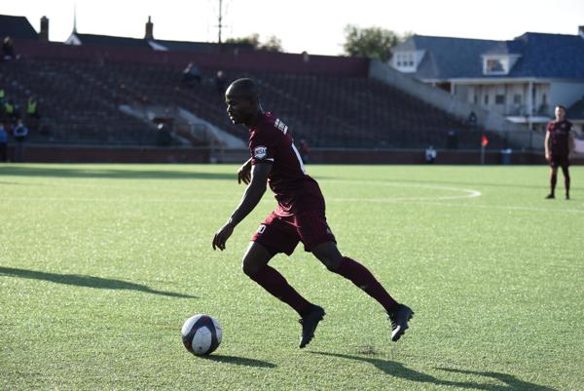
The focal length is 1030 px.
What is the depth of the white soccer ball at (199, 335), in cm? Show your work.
Edges: (201, 313), (201, 356)
Physical size: about 29.3 cm
Apparent size = 356 - 313 = 43 px
Distance from the camera = focal length * physical size / apparent size = 1030 * 29.3 / 43 = 701.8 cm
